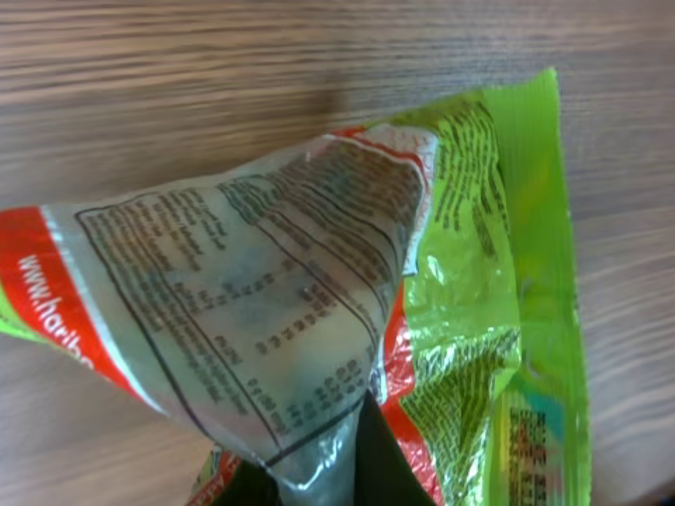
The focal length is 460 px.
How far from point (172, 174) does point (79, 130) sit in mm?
31

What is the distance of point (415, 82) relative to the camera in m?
0.18

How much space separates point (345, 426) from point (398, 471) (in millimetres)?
14

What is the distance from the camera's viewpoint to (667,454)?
0.35 meters

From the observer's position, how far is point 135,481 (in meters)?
0.18

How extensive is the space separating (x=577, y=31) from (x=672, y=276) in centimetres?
17.2

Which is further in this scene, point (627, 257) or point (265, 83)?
point (627, 257)

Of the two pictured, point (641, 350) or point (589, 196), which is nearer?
point (589, 196)

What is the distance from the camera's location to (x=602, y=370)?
0.934 feet

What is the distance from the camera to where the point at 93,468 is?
173 mm

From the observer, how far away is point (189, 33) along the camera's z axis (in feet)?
0.48

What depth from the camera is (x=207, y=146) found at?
6.19 inches

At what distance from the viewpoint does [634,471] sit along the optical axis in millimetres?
338

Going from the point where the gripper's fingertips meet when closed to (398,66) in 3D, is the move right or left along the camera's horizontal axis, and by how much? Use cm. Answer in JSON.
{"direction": "right", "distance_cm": 2.7}

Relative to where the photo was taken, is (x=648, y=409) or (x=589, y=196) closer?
(x=589, y=196)

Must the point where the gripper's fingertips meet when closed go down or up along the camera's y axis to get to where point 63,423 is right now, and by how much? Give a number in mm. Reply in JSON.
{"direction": "down", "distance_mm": 29}

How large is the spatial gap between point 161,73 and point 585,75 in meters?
0.19

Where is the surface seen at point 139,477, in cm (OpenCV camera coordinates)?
(-8.0, 9.1, 18.2)

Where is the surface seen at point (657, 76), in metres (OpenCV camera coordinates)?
(0.162, -0.089, 0.232)

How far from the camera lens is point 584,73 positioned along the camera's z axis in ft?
0.70

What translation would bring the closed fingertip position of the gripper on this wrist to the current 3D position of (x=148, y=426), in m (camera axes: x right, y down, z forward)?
(-0.072, 0.035, 0.082)

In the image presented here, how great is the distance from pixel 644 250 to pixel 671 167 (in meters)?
0.05

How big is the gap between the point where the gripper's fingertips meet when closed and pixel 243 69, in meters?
0.12

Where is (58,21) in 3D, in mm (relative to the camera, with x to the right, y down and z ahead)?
(-82, -68, 131)

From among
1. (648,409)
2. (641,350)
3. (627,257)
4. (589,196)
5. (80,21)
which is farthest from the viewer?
(648,409)

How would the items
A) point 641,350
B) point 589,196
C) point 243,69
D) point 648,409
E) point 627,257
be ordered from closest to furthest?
point 243,69
point 589,196
point 627,257
point 641,350
point 648,409
